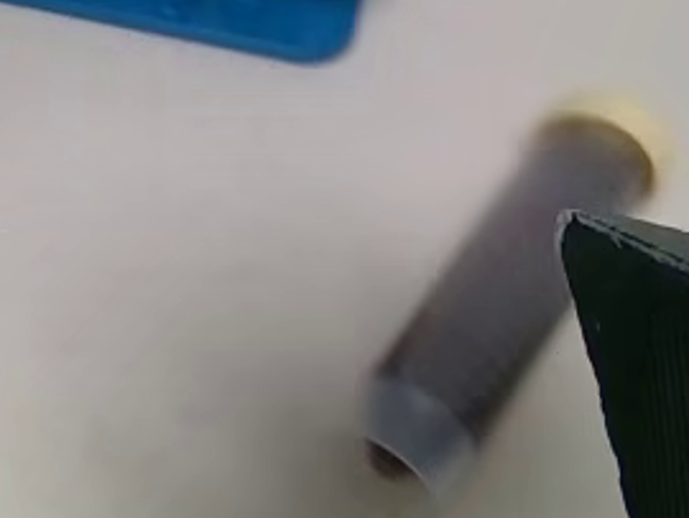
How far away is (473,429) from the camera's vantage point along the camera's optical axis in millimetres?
190

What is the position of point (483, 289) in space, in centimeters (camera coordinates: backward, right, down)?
(-20.8, 2.7, 0.6)

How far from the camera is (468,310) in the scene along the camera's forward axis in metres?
0.204

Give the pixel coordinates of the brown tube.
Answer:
(498, 284)

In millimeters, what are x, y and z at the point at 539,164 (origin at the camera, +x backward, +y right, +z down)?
(-236, 43, -22)

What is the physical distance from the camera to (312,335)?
232 millimetres

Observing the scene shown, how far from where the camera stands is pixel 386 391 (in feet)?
0.629

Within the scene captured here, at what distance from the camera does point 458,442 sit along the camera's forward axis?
0.615 feet

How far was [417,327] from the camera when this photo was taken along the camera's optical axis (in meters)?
0.203

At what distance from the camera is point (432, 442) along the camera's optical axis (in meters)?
0.185

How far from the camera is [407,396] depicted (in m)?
0.189
